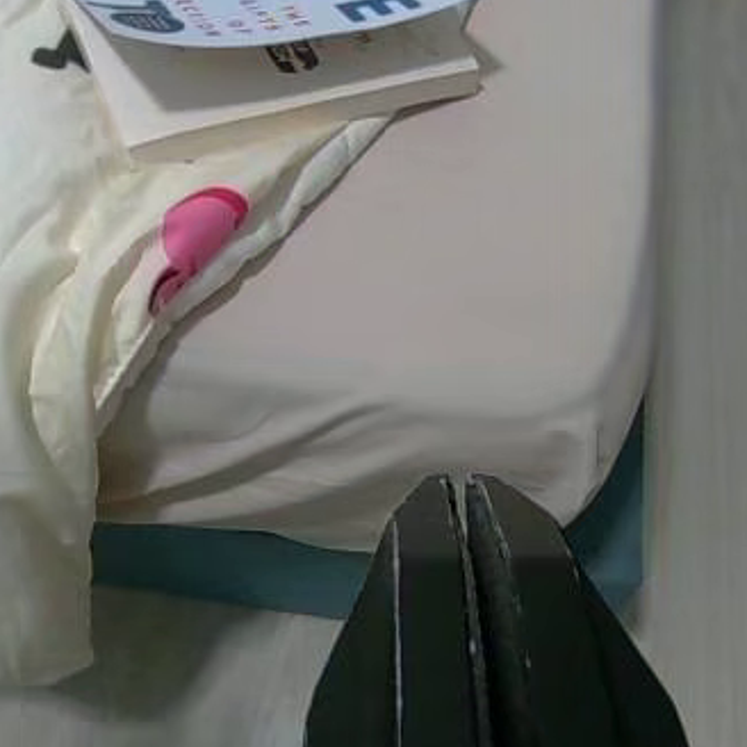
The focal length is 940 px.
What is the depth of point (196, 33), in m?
0.449
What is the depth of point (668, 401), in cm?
85.9
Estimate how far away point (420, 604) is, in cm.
8.2
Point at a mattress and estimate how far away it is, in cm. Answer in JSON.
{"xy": [454, 315], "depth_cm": 45.3}
